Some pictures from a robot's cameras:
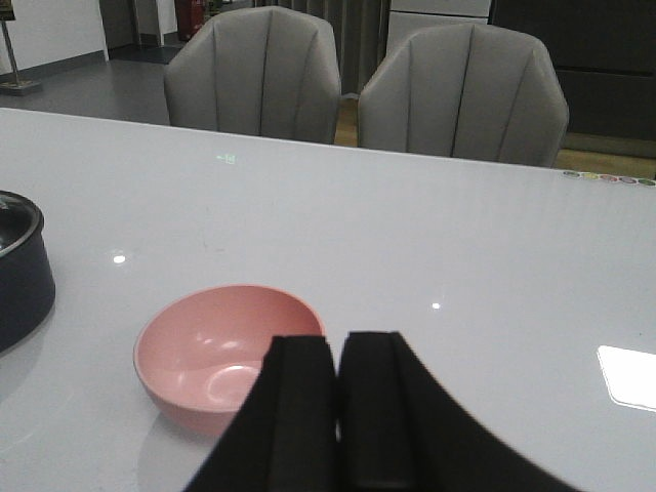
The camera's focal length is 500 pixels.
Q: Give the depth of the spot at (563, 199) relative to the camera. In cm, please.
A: 72.8 centimetres
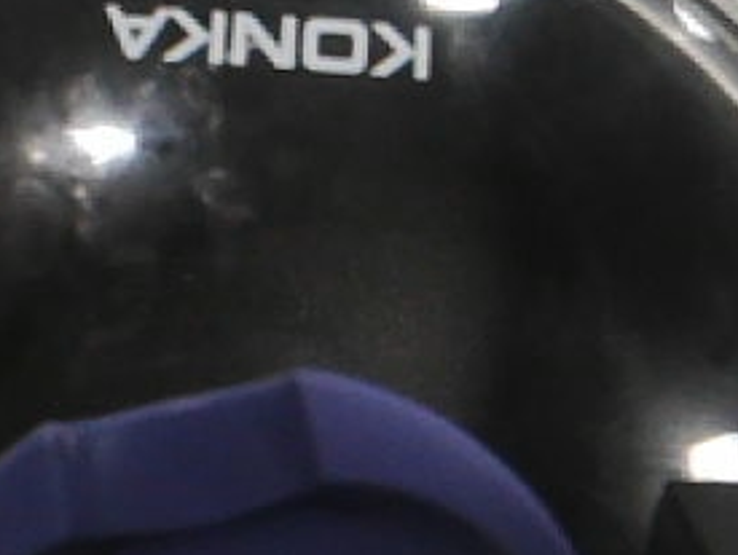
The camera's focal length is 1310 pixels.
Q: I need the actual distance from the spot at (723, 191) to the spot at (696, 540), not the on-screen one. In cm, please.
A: 6.6 centimetres
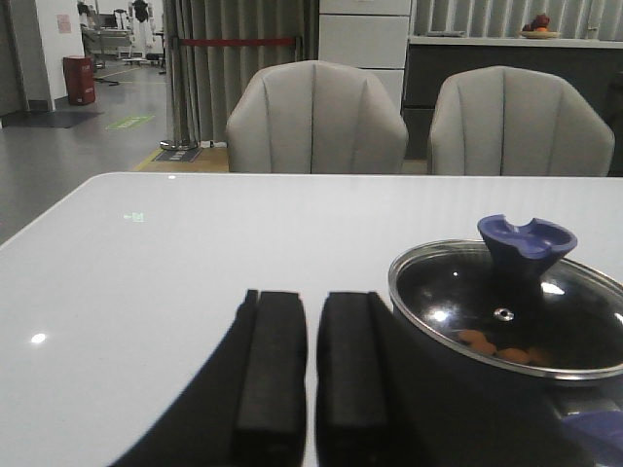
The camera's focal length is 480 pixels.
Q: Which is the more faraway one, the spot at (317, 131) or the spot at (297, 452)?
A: the spot at (317, 131)
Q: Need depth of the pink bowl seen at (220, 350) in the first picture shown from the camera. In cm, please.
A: 41.2 centimetres
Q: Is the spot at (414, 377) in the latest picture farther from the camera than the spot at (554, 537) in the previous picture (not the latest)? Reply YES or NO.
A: NO
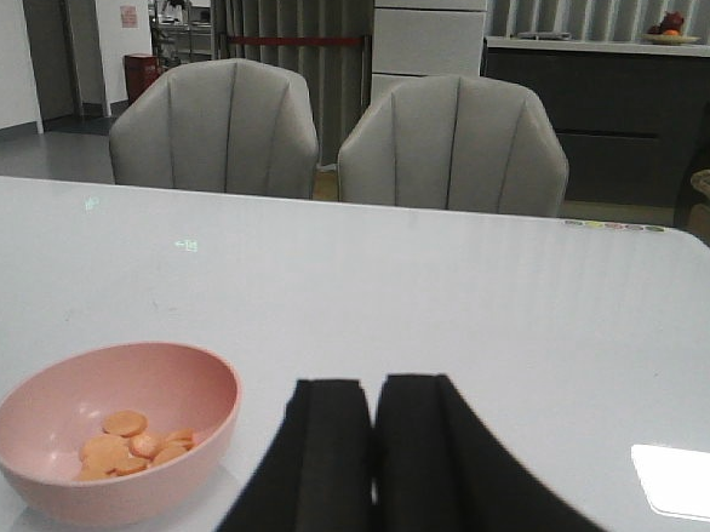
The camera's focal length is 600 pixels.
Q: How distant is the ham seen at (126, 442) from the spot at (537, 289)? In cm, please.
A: 44.6 centimetres
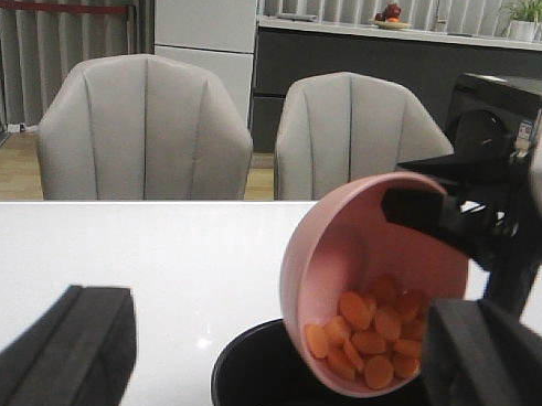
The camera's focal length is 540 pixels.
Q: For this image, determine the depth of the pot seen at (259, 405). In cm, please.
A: 46.4 centimetres
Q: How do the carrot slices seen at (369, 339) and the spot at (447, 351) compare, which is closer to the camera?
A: the spot at (447, 351)
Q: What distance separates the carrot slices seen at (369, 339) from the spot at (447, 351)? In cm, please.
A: 25.1 centimetres
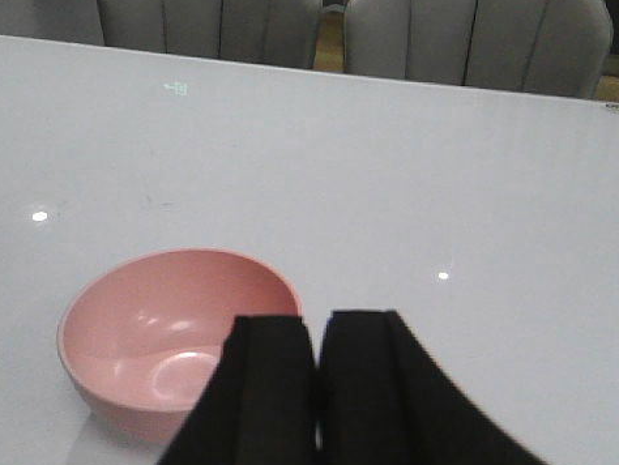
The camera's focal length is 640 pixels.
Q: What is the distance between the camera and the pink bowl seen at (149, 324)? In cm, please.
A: 41.6 centimetres
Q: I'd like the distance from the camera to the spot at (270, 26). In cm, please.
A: 130.8 centimetres
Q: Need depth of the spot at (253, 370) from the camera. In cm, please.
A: 9.8 centimetres
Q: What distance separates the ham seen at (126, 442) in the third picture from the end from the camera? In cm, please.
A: 38.0 centimetres
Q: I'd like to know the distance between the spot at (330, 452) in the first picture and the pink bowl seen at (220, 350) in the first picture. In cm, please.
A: 35.0 centimetres
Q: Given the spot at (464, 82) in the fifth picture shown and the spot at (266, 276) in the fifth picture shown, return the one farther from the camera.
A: the spot at (464, 82) in the fifth picture shown
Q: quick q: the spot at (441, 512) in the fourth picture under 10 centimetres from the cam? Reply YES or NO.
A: YES
